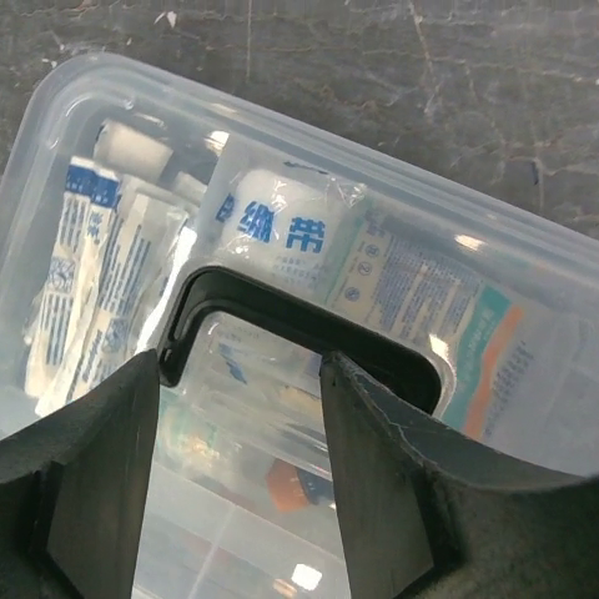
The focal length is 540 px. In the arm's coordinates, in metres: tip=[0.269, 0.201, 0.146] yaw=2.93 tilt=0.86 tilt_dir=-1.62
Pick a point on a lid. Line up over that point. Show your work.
Lid: pixel (583, 358)
Where the gripper would land: (248, 354)
Offset right in the picture ≈ 0.136 m
Offset up in the picture ≈ -0.015 m
Picture right, in the arm's axes = (cos(yaw), sin(yaw)) = (cos(2.93), sin(2.93)) = (-0.978, 0.210)
Picture up, in the arm's axes = (-sin(yaw), cos(yaw)) = (-0.210, -0.978)
Move = offset right × picture right + offset up × picture up = 0.136 × (-0.978, 0.210) + (-0.015) × (-0.210, -0.978) = (-0.130, 0.043) m
New position = tip + move = (0.269, 0.201) + (-0.130, 0.043) = (0.139, 0.244) m
Length of the move = √((-0.130)² + 0.043²) = 0.137 m
Lined up to begin with (within 0.02 m)? 0.137 ≥ 0.02, so no
